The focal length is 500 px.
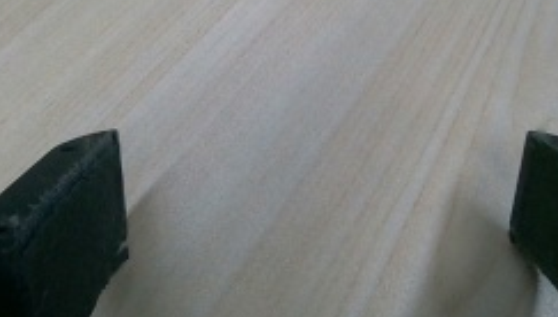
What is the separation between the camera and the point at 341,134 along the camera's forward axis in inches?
4.50

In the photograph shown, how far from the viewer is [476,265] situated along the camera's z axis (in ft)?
0.335

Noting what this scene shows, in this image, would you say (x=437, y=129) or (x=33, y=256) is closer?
(x=33, y=256)

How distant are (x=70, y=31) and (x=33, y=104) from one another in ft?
0.074

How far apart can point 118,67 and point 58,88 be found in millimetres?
15

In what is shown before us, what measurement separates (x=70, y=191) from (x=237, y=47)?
67 mm

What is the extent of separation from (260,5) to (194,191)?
0.054 metres

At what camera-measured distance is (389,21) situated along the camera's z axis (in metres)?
0.128

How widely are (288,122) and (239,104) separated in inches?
0.49

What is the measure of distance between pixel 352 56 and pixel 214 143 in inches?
1.61

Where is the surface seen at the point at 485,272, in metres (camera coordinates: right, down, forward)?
(0.041, 0.023, 0.102)

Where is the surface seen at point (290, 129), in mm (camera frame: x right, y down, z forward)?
(3, -7, 115)

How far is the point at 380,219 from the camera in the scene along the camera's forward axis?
106 mm

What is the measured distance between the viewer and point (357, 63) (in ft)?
0.402

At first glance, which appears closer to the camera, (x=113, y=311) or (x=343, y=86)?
(x=113, y=311)

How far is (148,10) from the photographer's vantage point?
5.08 inches

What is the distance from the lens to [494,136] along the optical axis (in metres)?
0.114

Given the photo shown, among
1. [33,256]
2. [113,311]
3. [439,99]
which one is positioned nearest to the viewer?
[33,256]

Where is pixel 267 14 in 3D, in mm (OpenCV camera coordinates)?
(-3, -38, 129)

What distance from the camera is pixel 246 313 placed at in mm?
98

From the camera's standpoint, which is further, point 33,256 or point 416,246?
point 416,246

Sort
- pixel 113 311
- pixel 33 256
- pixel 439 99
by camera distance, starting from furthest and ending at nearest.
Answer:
pixel 439 99
pixel 113 311
pixel 33 256

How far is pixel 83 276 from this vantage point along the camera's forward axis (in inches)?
2.89
